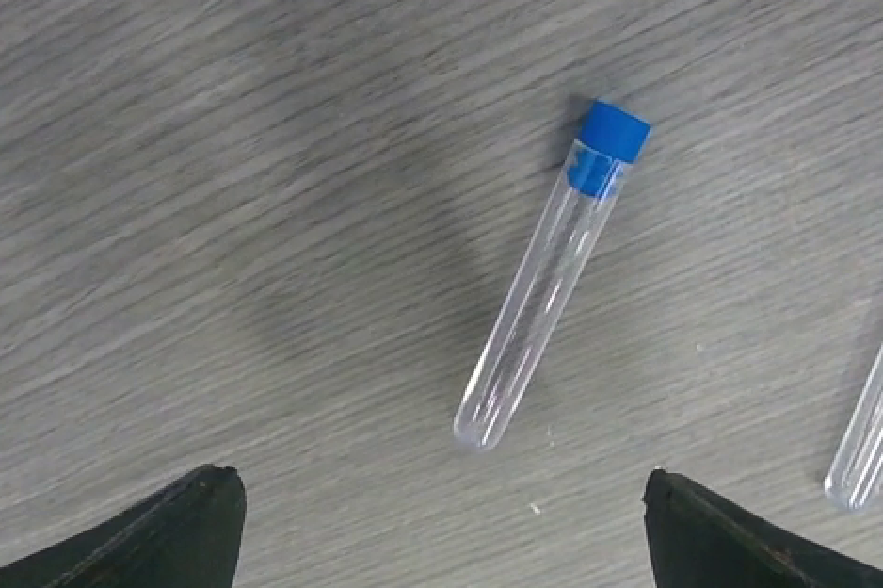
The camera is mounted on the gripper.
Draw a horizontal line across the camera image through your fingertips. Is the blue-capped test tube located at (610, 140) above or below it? above
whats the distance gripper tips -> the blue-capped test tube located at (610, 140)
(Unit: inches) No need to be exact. about 3in
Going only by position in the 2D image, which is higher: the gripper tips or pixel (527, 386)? pixel (527, 386)
